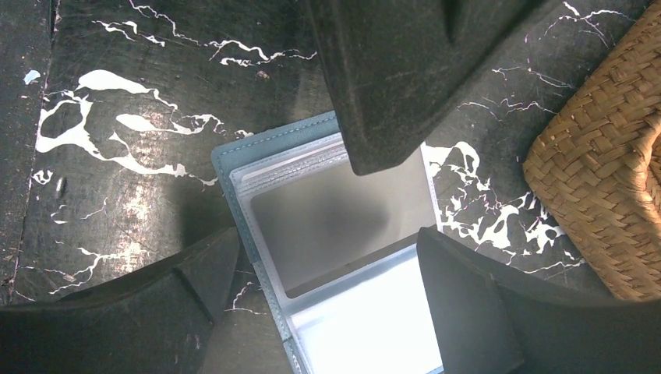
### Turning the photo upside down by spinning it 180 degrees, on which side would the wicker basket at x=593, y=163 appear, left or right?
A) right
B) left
B

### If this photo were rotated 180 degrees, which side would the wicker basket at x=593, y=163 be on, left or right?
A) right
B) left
B

